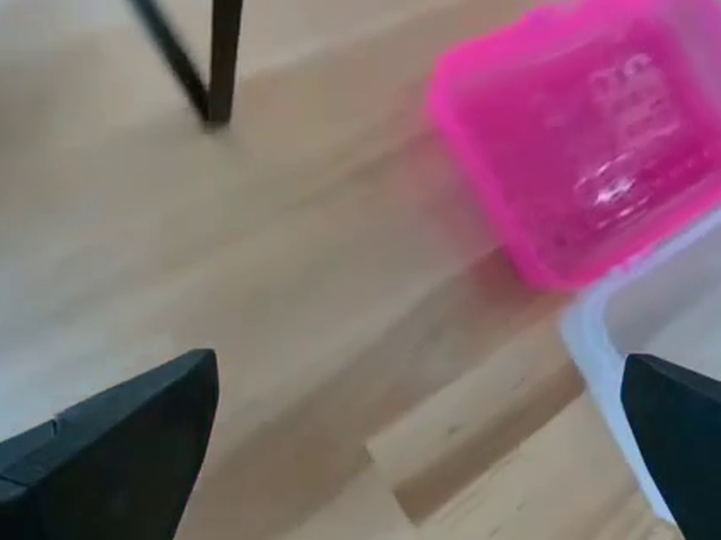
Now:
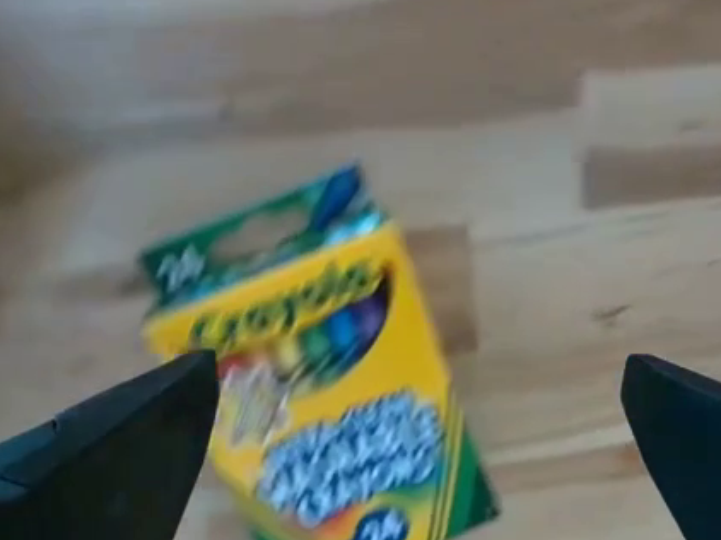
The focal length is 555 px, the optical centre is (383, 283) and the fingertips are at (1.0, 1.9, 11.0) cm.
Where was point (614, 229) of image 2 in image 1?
[442, 527]
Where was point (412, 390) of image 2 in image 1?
out of view
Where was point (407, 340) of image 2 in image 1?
out of view
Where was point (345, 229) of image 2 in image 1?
out of view
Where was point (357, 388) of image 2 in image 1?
out of view
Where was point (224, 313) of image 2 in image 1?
out of view
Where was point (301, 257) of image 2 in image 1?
out of view
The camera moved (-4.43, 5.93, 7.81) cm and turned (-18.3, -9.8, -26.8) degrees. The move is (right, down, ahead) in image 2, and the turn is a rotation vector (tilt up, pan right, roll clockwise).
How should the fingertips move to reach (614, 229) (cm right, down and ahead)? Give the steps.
In image 1: (442, 527)
Lens distortion: small
Corrected for the turn = (442, 527) rotated by (18.3, 9.8, 26.8) degrees = (458, 365)
Shift in x = 458 - 614 = -156 px
Pixels from centre = 458 - 383 = 75 px
Depth = (focal length * move right - pixels from centre * move ahead) / shift = (555 * (-4.43) - 75 * 7.81) / (-156) = (-2458.65 - 585.75) / (-156) = -3044.4 / (-156) = 19.5 cm
Right of the camera = (x - centre x) * depth / focal length = (614 - 383) * 19.5 / 555 = 8.1 cm
Down from the camera = (y - centre y) * depth / focal length = (229 - 283) * 19.5 / 555 = -1.9 cm
From the fingertips = (right, down, depth) - fingertips = (8.1, -1.9, 19.5) - (1.0, 1.9, 11.0) = (7.1, -3.8, 8.5) cm
Between the fingers? no
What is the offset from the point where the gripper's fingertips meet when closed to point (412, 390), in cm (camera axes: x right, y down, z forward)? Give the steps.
In image 1: out of view, so can't triangulate
Depth by eye ≈ 17.1 cm
Right of the camera = (x - centre x) * depth / focal length = (412 - 383) * 17.1 / 555 = 0.9 cm
Down from the camera = (y - centre y) * depth / focal length = (390 - 283) * 17.1 / 555 = 3.3 cm
From the fingertips = (right, down, depth) - fingertips = (0.9, 3.3, 17.1) - (1.0, 1.9, 11.0) = (-0.1, 1.4, 6.1) cm
Between the fingers? no
